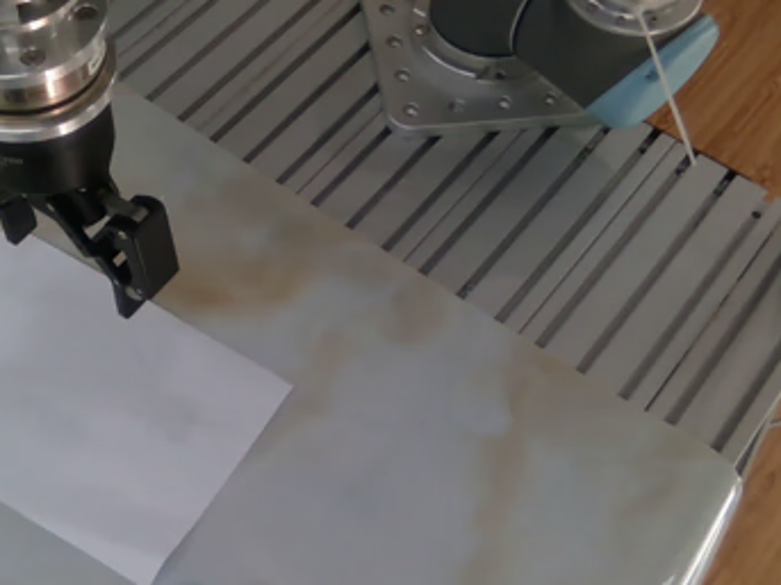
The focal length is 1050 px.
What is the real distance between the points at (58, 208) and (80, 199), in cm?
1.9
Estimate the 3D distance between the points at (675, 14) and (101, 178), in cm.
52.0
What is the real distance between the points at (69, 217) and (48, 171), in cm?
4.9
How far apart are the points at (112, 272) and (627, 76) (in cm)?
50.1
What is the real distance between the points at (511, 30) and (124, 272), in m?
0.508
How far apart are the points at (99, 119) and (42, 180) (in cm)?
4.2
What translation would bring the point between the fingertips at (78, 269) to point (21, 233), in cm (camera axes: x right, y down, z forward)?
-3.7, -2.4, 0.8
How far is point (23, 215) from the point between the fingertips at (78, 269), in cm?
4.8
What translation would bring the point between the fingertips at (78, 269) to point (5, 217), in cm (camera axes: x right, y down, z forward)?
-4.1, -3.0, -1.5
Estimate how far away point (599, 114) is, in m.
0.903
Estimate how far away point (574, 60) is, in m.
0.882
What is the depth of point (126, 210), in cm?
54.6
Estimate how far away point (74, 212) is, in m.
0.566
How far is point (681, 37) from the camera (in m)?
0.841
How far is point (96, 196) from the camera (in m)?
0.554
